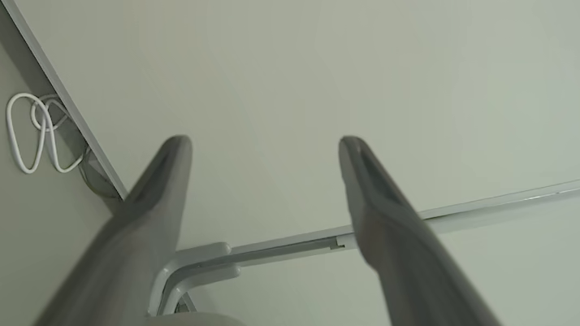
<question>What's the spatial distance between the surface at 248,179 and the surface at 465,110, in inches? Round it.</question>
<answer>About 18 in</answer>
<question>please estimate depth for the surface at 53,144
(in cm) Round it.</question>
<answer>About 76 cm</answer>
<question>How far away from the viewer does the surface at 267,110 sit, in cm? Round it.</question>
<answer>About 76 cm</answer>
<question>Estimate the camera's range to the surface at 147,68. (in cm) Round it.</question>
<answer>About 70 cm</answer>
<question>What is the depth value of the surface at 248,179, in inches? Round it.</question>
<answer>About 34 in</answer>
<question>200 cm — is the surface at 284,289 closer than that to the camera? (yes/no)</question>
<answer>Yes</answer>
